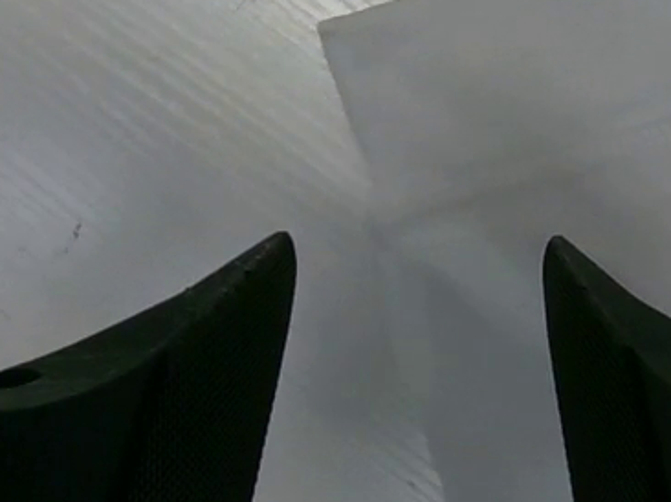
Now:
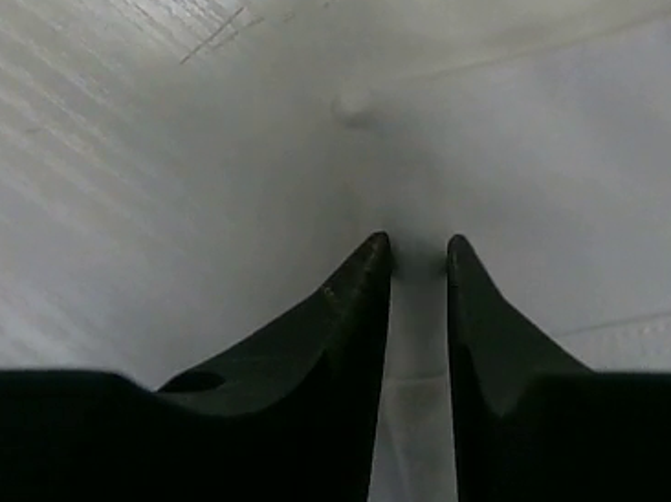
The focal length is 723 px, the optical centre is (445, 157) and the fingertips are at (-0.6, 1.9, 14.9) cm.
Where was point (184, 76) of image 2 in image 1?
[237, 20]
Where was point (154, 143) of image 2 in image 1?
[222, 62]
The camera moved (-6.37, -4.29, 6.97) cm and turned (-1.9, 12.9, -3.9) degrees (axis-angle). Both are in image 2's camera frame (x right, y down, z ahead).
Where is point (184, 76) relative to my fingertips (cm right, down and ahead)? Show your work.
In image 1: (237, 20)
Lens distortion: small
With the camera's turn undone = (237, 20) rotated by (1.9, -12.9, 3.9) degrees = (55, -41)
Shift in x = 55 - 184 = -129 px
Pixels from centre = 55 - 445 = -390 px
Depth = (focal length · move right - pixels from centre · move ahead) / shift = (723 · (-6.37) - (-390) · 6.97) / (-129) = (-4605.51 - (-2718.3)) / (-129) = -1887.21 / (-129) = 14.6 cm
Right of the camera = (x - centre x) · depth / focal length = (184 - 445) · 14.6 / 723 = -5.3 cm
Down from the camera = (y - centre y) · depth / focal length = (76 - 157) · 14.6 / 723 = -1.6 cm
From the fingertips = (right, down, depth) - fingertips = (-5.3, -1.6, 14.6) - (-0.6, 1.9, 14.9) = (-4.7, -3.5, -0.3) cm
Is that point where the fingertips would close? no
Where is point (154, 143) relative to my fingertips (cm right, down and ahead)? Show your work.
In image 1: (222, 62)
Lens distortion: small
With the camera's turn undone = (222, 62) rotated by (1.9, -12.9, 3.9) degrees = (34, 4)
Shift in y = 4 - 143 = -139 px
Pixels from centre = 4 - 157 = -153 px
Depth = (focal length · move down - pixels from centre · move ahead) / shift = (723 · (-4.29) - (-153) · 6.97) / (-139) = (-3101.67 - (-1066.41)) / (-139) = -2035.26 / (-139) = 14.6 cm
Right of the camera = (x - centre x) · depth / focal length = (154 - 445) · 14.6 / 723 = -5.9 cm
Down from the camera = (y - centre y) · depth / focal length = (143 - 157) · 14.6 / 723 = -0.3 cm
From the fingertips = (right, down, depth) - fingertips = (-5.9, -0.3, 14.6) - (-0.6, 1.9, 14.9) = (-5.3, -2.2, -0.3) cm
Is that point where the fingertips would close? no
